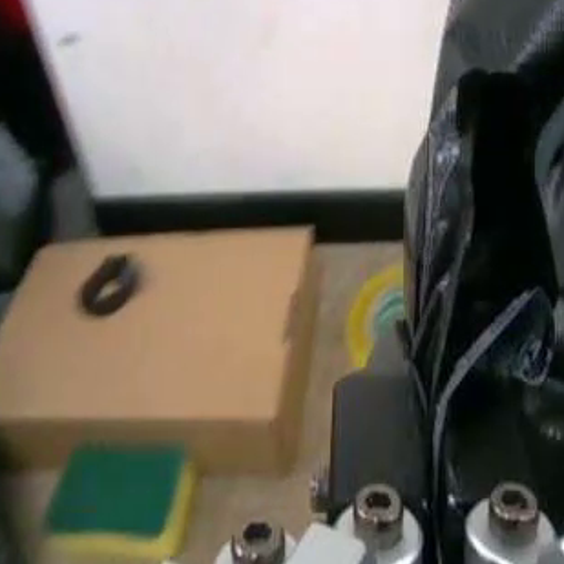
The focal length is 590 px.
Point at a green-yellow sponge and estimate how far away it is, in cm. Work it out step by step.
Position in the image: (123, 499)
Edges: (55, 494), (190, 504)
Size in pixels = sqrt((190 - 55)**2 + (504 - 494)**2) = 135 px
Actual size ~ 11.4 cm
Distance = focal length * actual size / size in pixels = 590 * 11.4 / 135 = 49.8 cm
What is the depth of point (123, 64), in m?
0.597
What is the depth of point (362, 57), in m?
0.553
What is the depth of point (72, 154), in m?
0.688
